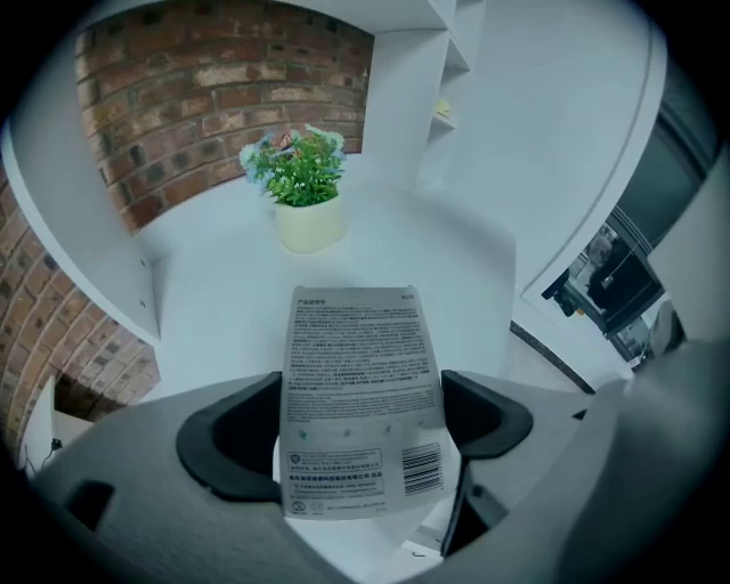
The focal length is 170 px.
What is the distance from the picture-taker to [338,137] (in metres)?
0.24

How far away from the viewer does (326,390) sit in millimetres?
85

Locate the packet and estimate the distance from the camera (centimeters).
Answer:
[356, 378], 9.0 centimeters

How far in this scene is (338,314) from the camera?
0.11m

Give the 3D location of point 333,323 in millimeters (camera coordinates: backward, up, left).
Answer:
(-103, -21, 20)

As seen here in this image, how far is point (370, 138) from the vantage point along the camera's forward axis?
0.47 meters

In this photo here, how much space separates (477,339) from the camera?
0.701 feet

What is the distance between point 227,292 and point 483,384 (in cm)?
29.7

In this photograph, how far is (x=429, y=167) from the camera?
0.63m

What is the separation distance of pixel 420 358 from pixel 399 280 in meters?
0.18

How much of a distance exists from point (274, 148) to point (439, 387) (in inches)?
12.40

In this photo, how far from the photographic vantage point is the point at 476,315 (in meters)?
0.24

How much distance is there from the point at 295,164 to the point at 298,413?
0.27 m

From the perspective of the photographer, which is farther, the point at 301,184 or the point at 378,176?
the point at 378,176

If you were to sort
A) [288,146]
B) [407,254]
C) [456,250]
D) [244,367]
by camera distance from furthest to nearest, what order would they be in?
[456,250], [407,254], [288,146], [244,367]

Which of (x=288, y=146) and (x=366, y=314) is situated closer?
(x=366, y=314)

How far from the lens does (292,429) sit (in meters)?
0.07

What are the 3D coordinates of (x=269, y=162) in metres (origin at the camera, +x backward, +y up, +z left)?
(-0.186, 0.172, 0.130)
